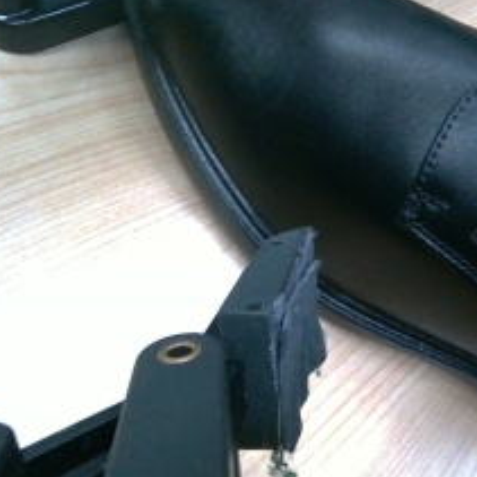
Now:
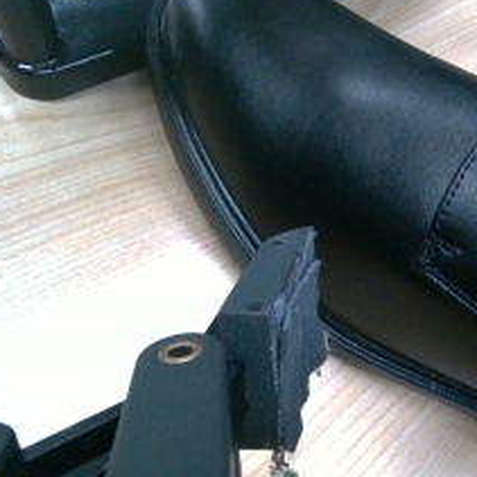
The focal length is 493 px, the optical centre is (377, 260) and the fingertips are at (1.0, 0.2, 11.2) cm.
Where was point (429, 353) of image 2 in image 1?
[417, 313]
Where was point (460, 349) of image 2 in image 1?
[447, 307]
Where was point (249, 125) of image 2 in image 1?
[230, 76]
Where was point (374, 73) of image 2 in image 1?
[359, 21]
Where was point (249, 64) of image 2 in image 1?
[229, 11]
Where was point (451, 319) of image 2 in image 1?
[437, 276]
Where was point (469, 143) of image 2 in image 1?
[456, 93]
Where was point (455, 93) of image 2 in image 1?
[444, 42]
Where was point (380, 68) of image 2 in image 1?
[367, 16]
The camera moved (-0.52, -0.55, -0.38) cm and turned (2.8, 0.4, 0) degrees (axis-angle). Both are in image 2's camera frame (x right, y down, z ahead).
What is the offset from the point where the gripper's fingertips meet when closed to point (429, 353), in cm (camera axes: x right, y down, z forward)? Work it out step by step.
In image 1: (417, 313)
Lens distortion: small
Corrected for the turn = (417, 313) rotated by (-2.8, -0.4, 0) degrees = (414, 337)
Shift in y = 337 - 353 = -16 px
Pixels from centre = 337 - 260 = 77 px
Depth = (focal length * move down - pixels from centre * move ahead) / shift = (493 * (-0.55) - 77 * (-0.38)) / (-16) = (-271.15 - (-29.26)) / (-16) = -241.89 / (-16) = 15.1 cm
Right of the camera = (x - centre x) * depth / focal length = (429 - 377) * 15.1 / 493 = 1.6 cm
Down from the camera = (y - centre y) * depth / focal length = (353 - 260) * 15.1 / 493 = 2.8 cm
Offset = (right, down, depth) - fingertips = (1.6, 2.8, 15.1) - (1.0, 0.2, 11.2) = (0.6, 2.6, 3.9) cm
Would closing now pinch that exact spot? no
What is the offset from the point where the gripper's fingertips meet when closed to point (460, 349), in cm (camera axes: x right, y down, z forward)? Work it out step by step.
In image 1: (447, 307)
Lens distortion: small
Corrected for the turn = (447, 307) rotated by (-2.8, -0.4, 0) degrees = (444, 331)
Shift in y = 331 - 349 = -18 px
Pixels from centre = 331 - 260 = 71 px
Depth = (focal length * move down - pixels from centre * move ahead) / shift = (493 * (-0.55) - 71 * (-0.38)) / (-18) = (-271.15 - (-26.98)) / (-18) = -244.17 / (-18) = 13.6 cm
Right of the camera = (x - centre x) * depth / focal length = (460 - 377) * 13.6 / 493 = 2.3 cm
Down from the camera = (y - centre y) * depth / focal length = (349 - 260) * 13.6 / 493 = 2.5 cm
Offset = (right, down, depth) - fingertips = (2.3, 2.5, 13.6) - (1.0, 0.2, 11.2) = (1.3, 2.3, 2.4) cm
Would closing now pinch that exact spot? no
